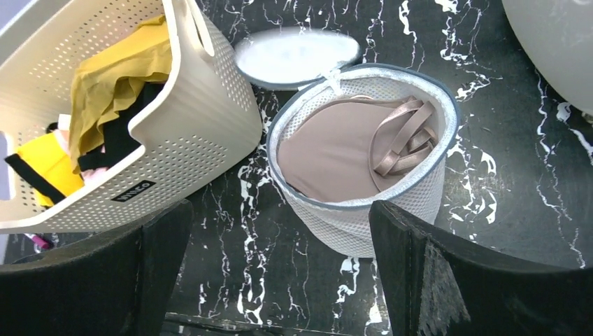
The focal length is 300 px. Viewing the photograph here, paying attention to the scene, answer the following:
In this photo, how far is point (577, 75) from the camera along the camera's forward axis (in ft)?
0.86

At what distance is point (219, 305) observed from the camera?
16.50 inches

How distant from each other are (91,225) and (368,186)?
39.1 centimetres

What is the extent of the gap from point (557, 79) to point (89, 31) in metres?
0.59

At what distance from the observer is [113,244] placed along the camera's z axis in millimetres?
86

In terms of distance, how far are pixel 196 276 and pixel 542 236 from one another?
42.7cm

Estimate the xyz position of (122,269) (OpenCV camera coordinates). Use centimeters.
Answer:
(-5.0, 2.8, 8.6)

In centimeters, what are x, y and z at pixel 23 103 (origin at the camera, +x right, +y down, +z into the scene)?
(-43.4, -10.7, 47.6)

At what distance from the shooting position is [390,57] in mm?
400

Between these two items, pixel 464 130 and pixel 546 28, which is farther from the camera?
pixel 464 130

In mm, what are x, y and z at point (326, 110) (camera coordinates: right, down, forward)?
(30, -61, 306)

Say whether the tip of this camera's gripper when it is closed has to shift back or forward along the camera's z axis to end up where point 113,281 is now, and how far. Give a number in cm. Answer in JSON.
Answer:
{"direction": "back", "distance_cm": 6.7}

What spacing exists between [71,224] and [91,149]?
104 mm

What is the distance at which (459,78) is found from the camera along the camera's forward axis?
36.2 cm

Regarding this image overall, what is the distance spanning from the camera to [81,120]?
0.38 metres

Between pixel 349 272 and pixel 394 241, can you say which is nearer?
pixel 394 241

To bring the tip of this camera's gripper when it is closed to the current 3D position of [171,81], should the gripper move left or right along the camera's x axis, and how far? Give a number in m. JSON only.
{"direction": "left", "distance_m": 0.101}

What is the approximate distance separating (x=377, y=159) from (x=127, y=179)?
279 millimetres

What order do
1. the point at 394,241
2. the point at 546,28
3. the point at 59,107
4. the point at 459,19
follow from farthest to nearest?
the point at 59,107
the point at 459,19
the point at 546,28
the point at 394,241

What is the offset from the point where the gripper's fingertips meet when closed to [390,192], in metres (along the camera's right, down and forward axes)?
(0.082, -0.001, 0.089)

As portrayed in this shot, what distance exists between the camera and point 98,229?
0.46m

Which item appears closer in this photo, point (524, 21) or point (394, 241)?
point (394, 241)

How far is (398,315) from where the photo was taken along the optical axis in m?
0.11

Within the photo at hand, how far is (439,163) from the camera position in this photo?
0.24m

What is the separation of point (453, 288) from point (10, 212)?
541mm

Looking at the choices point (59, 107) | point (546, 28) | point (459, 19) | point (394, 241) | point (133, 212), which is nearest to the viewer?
point (394, 241)

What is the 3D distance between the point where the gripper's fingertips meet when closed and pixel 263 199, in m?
0.28
